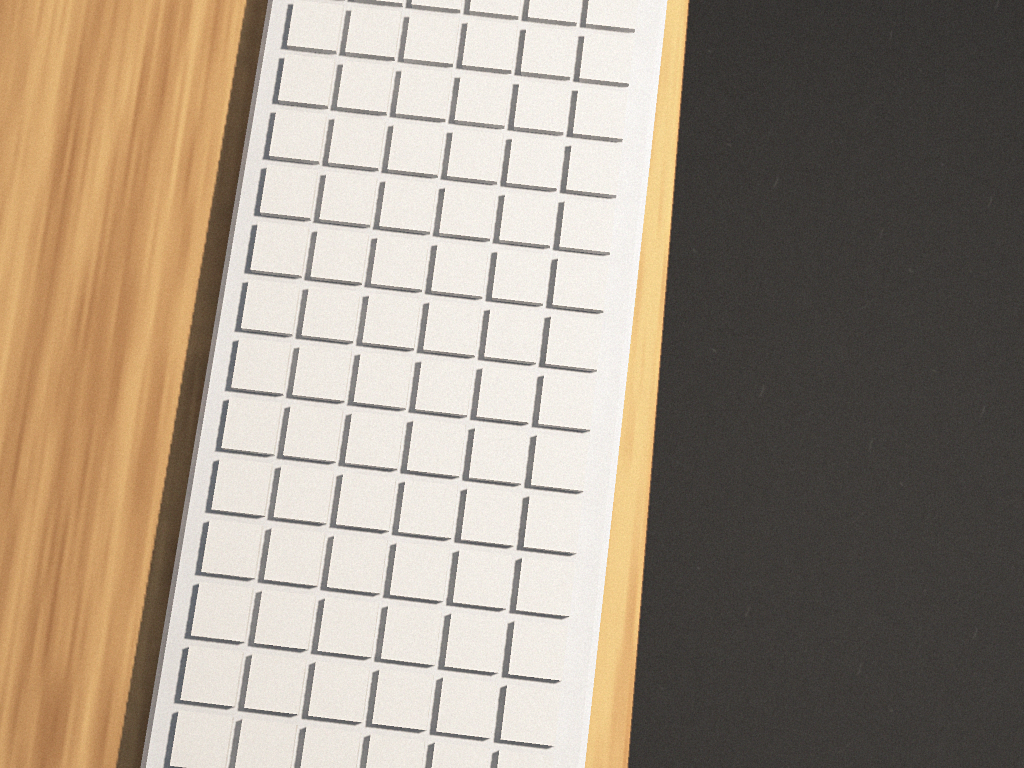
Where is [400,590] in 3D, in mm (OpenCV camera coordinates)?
(-33, 62, 488)

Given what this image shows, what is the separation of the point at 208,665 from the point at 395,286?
12.8 cm

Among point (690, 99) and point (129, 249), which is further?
point (690, 99)

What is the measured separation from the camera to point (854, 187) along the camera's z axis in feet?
4.61

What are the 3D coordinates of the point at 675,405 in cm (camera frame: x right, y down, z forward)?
(13.6, 1.8, 136.1)

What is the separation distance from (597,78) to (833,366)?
0.88m

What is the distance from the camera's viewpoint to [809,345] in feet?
4.50

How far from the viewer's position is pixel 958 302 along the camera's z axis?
138.1cm

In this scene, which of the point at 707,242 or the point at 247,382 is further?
the point at 707,242

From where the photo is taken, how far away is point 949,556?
133.3 cm

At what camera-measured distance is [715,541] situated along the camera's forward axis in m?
1.34

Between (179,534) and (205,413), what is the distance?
38 mm

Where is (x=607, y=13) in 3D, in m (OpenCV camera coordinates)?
(0.031, -0.120, 0.530)

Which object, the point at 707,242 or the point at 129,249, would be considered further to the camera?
the point at 707,242

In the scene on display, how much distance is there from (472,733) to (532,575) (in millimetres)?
50

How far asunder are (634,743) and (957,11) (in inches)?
27.37

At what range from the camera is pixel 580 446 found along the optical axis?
49.8cm

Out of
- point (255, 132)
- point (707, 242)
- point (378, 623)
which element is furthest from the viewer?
point (707, 242)

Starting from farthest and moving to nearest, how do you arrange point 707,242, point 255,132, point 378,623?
point 707,242 > point 255,132 > point 378,623

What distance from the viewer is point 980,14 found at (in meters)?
1.44

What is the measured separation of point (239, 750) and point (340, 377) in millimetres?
115

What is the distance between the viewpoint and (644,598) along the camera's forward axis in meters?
1.33

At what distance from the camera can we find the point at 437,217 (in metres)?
0.52
